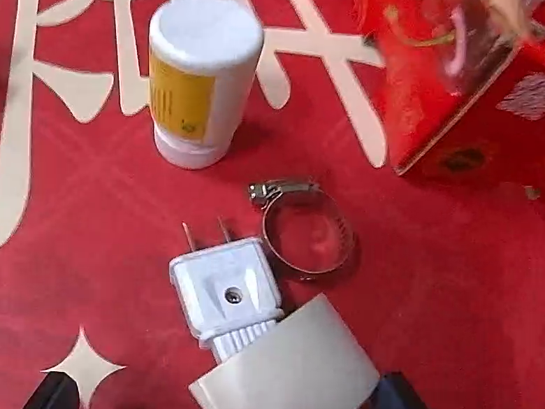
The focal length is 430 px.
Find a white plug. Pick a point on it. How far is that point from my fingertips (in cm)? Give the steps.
Where the fingertips would meet: pixel (224, 376), depth ≈ 13.1 cm
White plug: pixel (225, 286), depth ≈ 13.6 cm
Ahead = object depth - fingertip depth = 13.6 - 13.1 = 0.5 cm
Right of the fingertips ≈ 0.0 cm
Down from the fingertips ≈ -2.7 cm
Total distance = sqrt(ahead^2 + right^2 + down^2) = sqrt(0.5^2 + 0.0^2 + (-2.7)^2) = 2.7 cm
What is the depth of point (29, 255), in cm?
14.7
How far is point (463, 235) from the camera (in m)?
0.18
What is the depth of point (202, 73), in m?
0.11
